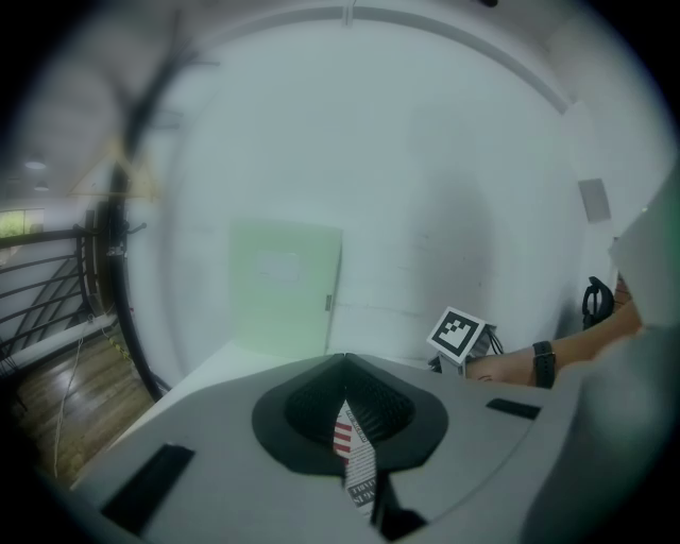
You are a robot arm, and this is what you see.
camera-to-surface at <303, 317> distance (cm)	34
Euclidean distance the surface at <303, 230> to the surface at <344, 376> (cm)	27
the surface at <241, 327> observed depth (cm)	35
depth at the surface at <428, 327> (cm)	41
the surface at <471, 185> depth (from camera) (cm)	35
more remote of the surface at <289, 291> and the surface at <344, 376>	surface at <289, 291>
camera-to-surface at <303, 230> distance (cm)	30
